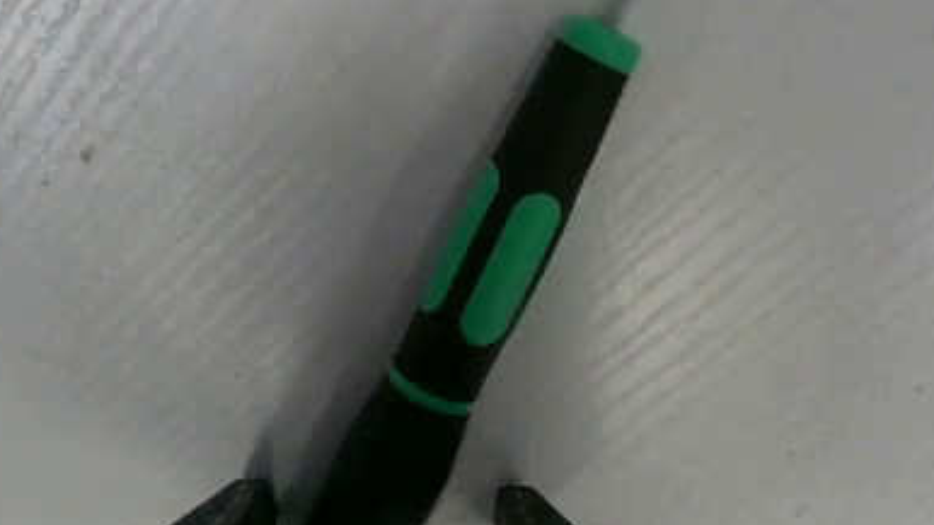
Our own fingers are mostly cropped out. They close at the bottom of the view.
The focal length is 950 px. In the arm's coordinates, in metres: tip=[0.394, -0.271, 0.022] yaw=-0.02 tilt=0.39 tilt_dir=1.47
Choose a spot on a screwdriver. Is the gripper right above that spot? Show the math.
Screwdriver: pixel (388, 477)
Where the gripper would land: (384, 504)
Gap right in the picture ≈ 0.001 m
Gap up in the picture ≈ 0.011 m
Picture right, in the arm's axes = (cos(yaw), sin(yaw)) = (cos(-0.02), sin(-0.02)) = (1.000, -0.020)
Picture up, in the arm's axes = (-sin(yaw), cos(yaw)) = (0.020, 1.000)
Move = gap right × picture right + gap up × picture up = 0.001 × (1.000, -0.020) + 0.011 × (0.020, 1.000) = (0.001, 0.011) m
New position = tip + move = (0.394, -0.271) + (0.001, 0.011) = (0.395, -0.260) m
Length of the move = √(0.001² + 0.011²) = 0.011 m
Lined up (within 0.02 m)? 0.011 < 0.02, so yes
